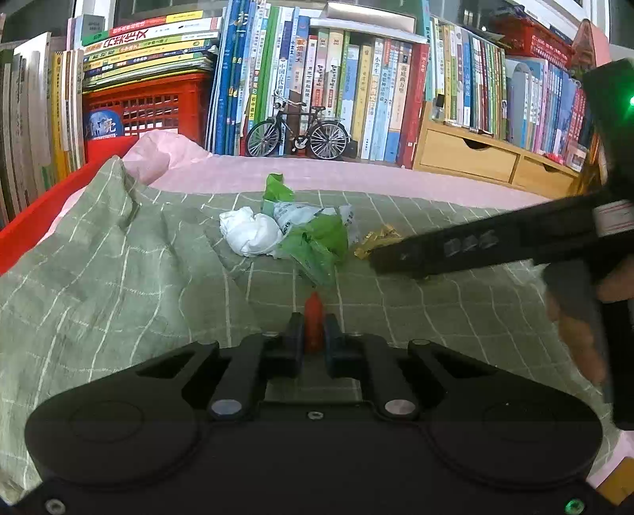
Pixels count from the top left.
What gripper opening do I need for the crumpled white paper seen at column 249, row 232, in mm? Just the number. 41
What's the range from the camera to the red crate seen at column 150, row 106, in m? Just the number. 0.364
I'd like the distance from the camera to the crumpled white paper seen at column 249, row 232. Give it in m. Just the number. 0.207
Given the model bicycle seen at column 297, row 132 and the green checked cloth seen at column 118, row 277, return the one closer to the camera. green checked cloth
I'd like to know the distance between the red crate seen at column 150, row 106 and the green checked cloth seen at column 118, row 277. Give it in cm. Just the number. 33.8
